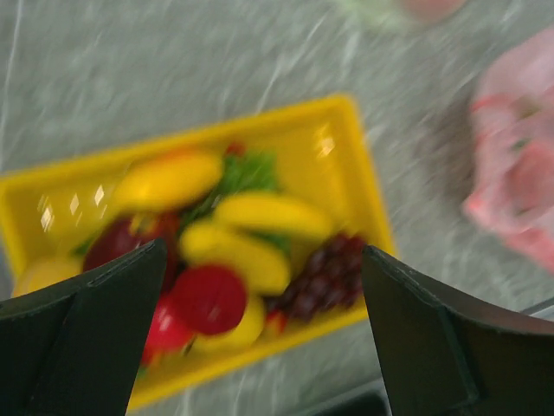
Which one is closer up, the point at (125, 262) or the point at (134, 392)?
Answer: The point at (125, 262)
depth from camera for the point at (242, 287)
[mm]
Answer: Approximately 295mm
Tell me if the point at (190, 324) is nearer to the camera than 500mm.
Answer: Yes
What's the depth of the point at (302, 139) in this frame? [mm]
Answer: Approximately 428mm
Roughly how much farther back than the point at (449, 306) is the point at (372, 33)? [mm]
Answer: Approximately 372mm
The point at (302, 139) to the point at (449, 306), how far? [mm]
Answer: Approximately 364mm
